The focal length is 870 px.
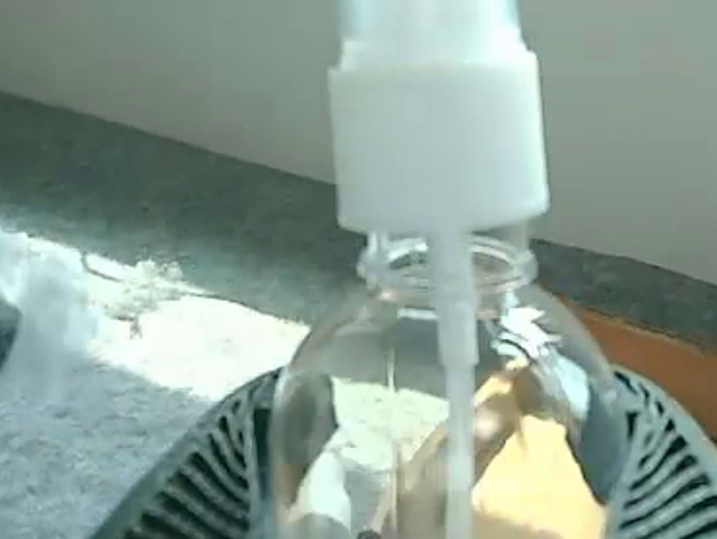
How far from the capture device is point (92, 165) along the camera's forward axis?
0.558m

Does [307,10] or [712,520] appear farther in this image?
[307,10]

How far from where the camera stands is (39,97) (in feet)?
2.108

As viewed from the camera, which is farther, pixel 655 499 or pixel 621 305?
pixel 621 305

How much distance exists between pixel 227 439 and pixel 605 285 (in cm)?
37.8

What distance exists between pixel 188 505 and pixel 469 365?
0.033 m

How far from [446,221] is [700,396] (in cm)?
28.9

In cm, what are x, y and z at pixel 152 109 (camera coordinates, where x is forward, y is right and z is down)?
(59.9, -13.5, -10.6)

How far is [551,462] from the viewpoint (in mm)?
101

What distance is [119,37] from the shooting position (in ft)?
1.919

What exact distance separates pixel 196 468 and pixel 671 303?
0.388 metres

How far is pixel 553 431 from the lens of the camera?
0.334 ft

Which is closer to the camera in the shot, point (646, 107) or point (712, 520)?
point (712, 520)

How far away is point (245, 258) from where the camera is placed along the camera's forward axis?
1.534 ft

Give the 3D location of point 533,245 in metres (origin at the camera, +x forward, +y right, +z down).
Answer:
(0.494, 0.100, -0.014)

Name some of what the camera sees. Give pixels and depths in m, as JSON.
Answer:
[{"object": "bottle", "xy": [433, 487], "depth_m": 0.101}]

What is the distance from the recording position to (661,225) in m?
0.462

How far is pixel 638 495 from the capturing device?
9.5 centimetres
